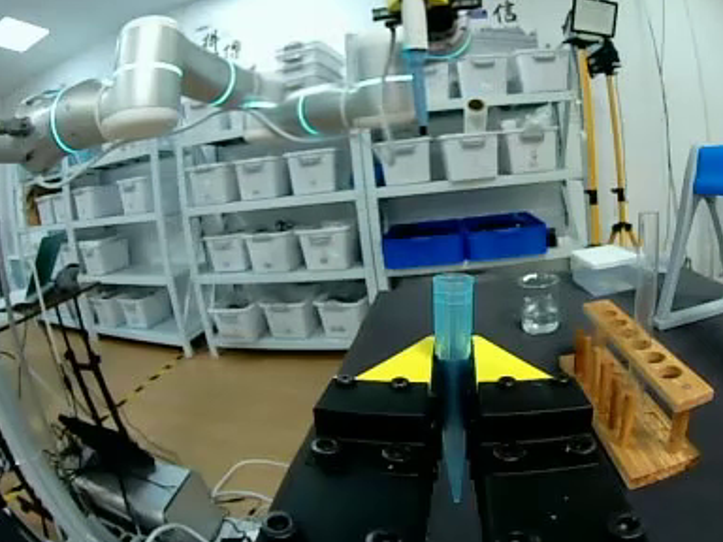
Depth to pixel (556, 108), please.
Answer: 6.4 ft
Compute the norm of the vector from pixel (439, 164) to pixel (477, 185).
Answer: 0.9 ft
Distance of pixel (249, 253) relative to pixel (324, 339)?
Answer: 2.2 ft
What's the additional depth of pixel (249, 253) compared with pixel (477, 185)?
Answer: 1.4 ft
How far does pixel (324, 339) lie from the point of view of this shot?
Answer: 7.7 ft
the depth at pixel (439, 164)?
Answer: 6.7 ft
Pixel (556, 108) and pixel (690, 260): distance?
Answer: 5.1 ft
